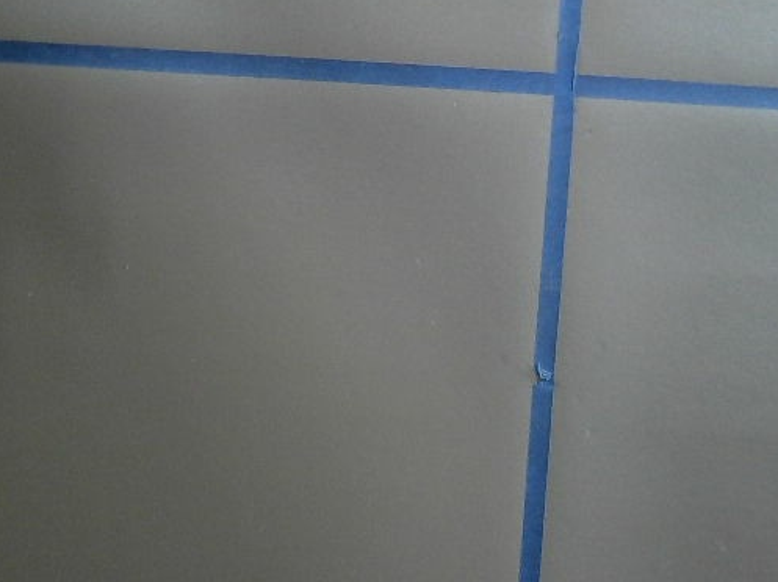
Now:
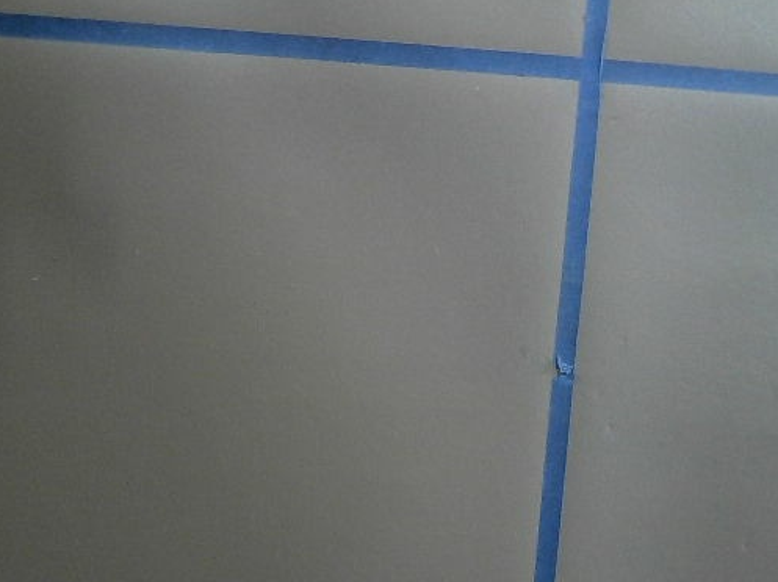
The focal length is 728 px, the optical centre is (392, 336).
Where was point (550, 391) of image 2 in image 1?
[531, 397]
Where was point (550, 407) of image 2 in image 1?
[531, 412]
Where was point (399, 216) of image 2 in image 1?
[382, 229]
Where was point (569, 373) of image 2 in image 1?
[549, 379]
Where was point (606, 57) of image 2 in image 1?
[579, 72]
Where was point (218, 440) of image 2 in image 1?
[208, 449]
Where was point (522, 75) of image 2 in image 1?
[497, 92]
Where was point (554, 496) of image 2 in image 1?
[537, 500]
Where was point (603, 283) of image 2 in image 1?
[580, 291]
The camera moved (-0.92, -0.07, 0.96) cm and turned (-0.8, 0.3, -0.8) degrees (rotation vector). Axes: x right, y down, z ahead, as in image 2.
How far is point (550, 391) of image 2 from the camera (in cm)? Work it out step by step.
In image 1: (531, 397)
Lens distortion: small
With the camera's turn undone = (531, 397) rotated by (0.8, -0.3, 0.8) degrees = (526, 389)
Shift in x = 526 - 550 = -24 px
Pixels from centre = 526 - 392 = 134 px
Depth = (focal length * move right - pixels from centre * move ahead) / shift = (728 * (-0.92) - 134 * 0.96) / (-24) = (-669.76 - 128.64) / (-24) = -798.4 / (-24) = 33.3 cm
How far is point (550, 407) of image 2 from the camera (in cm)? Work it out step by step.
In image 1: (531, 412)
Lens distortion: small
With the camera's turn undone = (531, 412) rotated by (0.8, -0.3, 0.8) degrees = (526, 404)
Shift in x = 526 - 550 = -24 px
Pixels from centre = 526 - 392 = 134 px
Depth = (focal length * move right - pixels from centre * move ahead) / shift = (728 * (-0.92) - 134 * 0.96) / (-24) = (-669.76 - 128.64) / (-24) = -798.4 / (-24) = 33.3 cm
